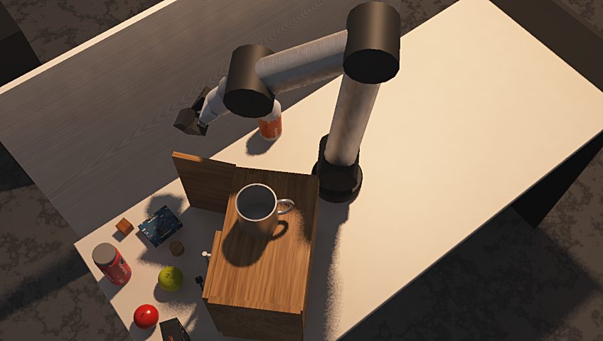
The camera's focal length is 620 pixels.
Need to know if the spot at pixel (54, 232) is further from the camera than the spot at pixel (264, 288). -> Yep.
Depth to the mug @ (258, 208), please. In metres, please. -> Roughly 1.38 m.
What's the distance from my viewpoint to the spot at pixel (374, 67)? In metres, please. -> Roughly 1.19 m.
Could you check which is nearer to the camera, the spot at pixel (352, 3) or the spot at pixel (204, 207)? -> The spot at pixel (204, 207).
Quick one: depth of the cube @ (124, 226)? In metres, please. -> Roughly 1.63 m.
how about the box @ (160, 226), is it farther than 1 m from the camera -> Yep.
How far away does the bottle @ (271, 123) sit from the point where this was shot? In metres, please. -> Roughly 1.72 m.
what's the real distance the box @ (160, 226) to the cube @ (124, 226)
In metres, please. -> Roughly 0.09 m.
